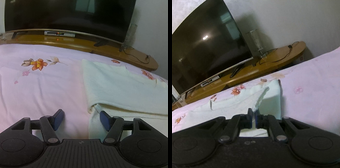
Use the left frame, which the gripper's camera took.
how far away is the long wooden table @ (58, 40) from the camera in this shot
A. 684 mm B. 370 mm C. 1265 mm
A.
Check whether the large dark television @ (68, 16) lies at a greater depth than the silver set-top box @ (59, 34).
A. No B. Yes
A.
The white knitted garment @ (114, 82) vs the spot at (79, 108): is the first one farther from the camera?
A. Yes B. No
A.
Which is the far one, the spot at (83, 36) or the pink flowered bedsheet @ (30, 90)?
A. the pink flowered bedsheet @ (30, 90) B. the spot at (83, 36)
B.
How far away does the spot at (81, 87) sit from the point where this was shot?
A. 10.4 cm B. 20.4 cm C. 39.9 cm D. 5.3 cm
B.
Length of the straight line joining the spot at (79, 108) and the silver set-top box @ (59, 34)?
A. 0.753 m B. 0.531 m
A.
